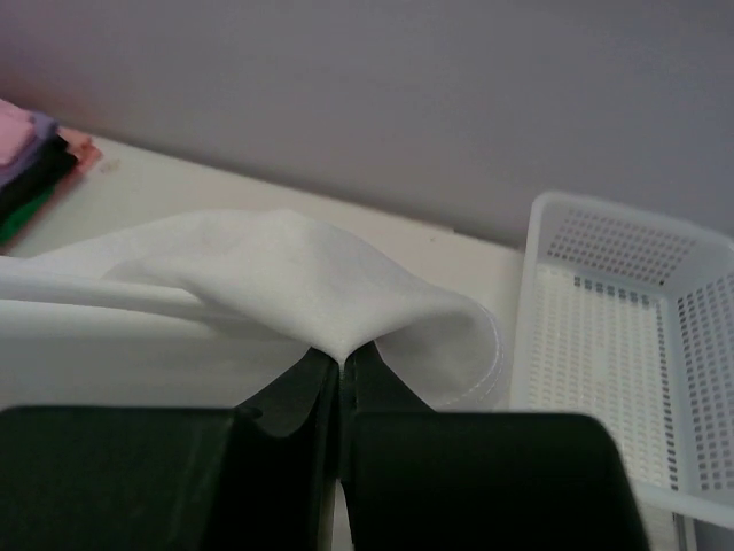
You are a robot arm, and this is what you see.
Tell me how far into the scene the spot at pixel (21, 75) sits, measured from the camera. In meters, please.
approximately 0.675 meters
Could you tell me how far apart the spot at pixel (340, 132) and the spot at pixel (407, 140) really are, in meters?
approximately 0.091 meters
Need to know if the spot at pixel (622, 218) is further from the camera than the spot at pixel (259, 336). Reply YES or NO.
YES
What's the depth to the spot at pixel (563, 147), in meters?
approximately 0.521 meters
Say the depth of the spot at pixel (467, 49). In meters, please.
approximately 0.463 meters
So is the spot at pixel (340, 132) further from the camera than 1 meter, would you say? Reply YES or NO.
NO
